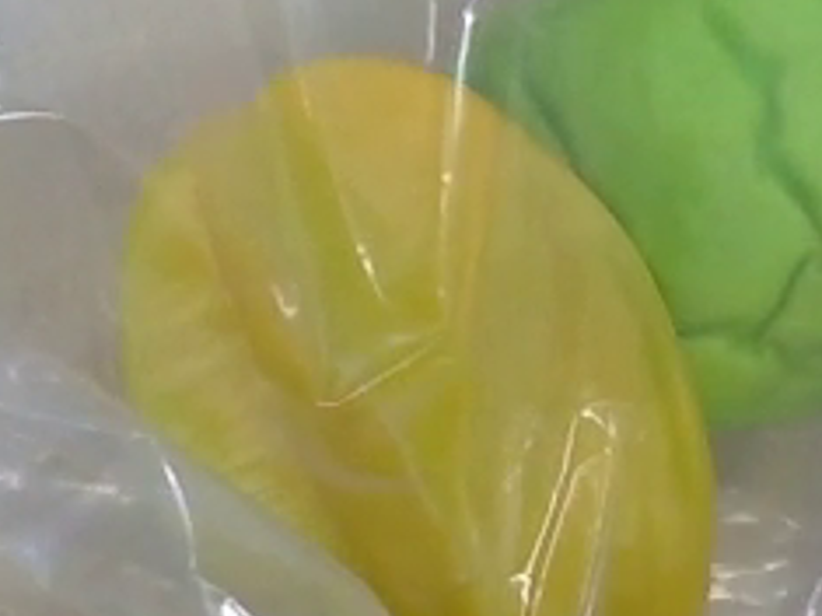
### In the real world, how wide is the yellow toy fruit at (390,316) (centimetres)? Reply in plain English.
To fit around the yellow toy fruit at (390,316), the fingers should spread 4.9 cm.

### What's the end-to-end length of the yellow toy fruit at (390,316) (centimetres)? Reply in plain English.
At full length, the yellow toy fruit at (390,316) measures close to 7.8 cm.

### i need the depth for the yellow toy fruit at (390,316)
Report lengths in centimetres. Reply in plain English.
The distance between the lens and the yellow toy fruit at (390,316) is 14.4 cm.

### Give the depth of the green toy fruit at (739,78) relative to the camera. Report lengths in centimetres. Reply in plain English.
The range from the camera to the green toy fruit at (739,78) is 16.3 cm.

